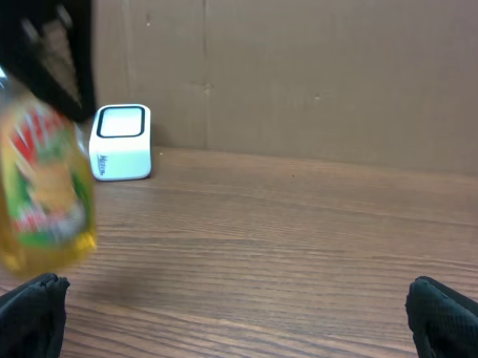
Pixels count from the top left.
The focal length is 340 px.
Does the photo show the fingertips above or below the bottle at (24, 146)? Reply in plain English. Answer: The fingertips appear below the bottle at (24, 146) in the photo.
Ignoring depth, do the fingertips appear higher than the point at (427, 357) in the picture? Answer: Yes.
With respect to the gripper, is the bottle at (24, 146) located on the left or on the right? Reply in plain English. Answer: Left.
